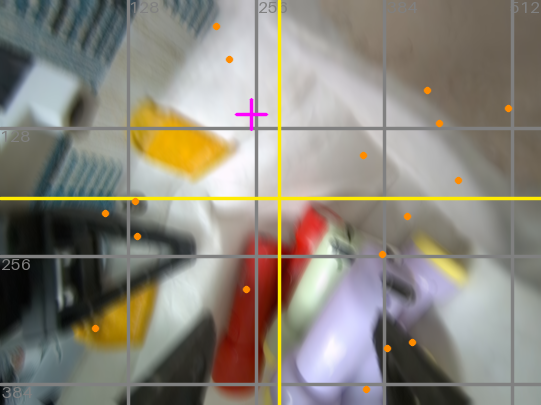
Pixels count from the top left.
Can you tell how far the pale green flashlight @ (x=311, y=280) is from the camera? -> 0.171 m.
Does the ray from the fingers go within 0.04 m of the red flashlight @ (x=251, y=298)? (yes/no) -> No.
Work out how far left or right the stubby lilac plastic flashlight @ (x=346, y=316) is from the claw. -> Right 0.028 m.
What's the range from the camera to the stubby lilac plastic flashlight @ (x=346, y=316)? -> 0.130 m.
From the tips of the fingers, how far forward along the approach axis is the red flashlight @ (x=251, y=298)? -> 0.078 m.
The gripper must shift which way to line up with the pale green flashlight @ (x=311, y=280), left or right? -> Right.
